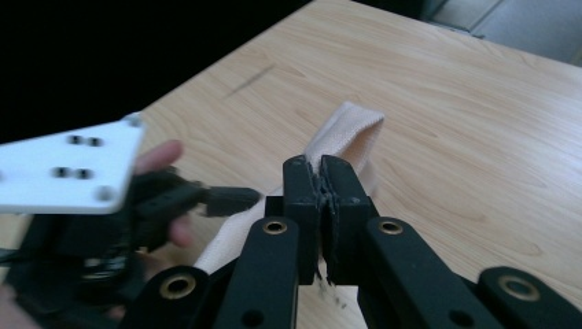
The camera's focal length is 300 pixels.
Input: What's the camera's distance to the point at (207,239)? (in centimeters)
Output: Close to 26.4 centimeters.
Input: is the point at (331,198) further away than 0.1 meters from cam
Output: no
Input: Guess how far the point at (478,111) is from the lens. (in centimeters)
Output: Roughly 31.5 centimeters from the viewpoint.
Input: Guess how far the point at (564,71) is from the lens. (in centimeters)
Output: Somewhere near 33.5 centimeters.
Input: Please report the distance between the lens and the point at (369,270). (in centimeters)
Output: 7.1 centimeters from the camera.
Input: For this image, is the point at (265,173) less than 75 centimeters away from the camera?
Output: yes
